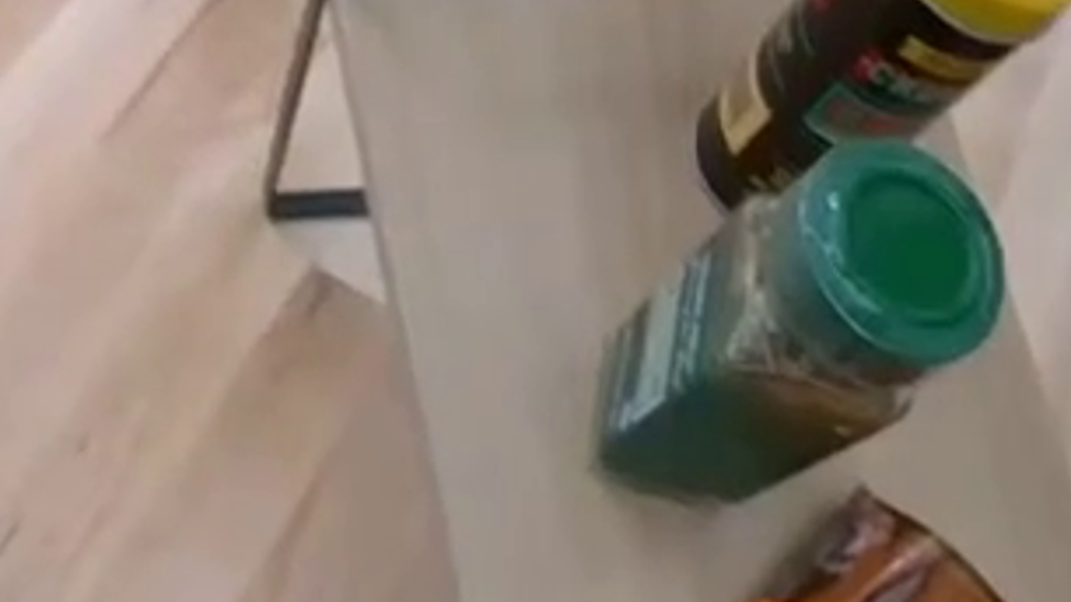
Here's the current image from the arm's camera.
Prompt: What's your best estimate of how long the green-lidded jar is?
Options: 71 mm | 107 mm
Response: 107 mm

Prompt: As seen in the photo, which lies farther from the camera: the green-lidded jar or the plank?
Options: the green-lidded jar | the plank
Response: the plank

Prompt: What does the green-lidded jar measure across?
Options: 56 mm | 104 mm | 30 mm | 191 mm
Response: 56 mm

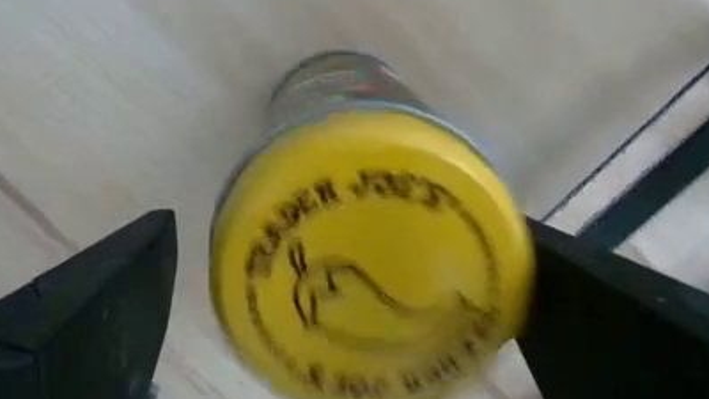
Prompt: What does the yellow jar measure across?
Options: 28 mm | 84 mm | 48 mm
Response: 48 mm

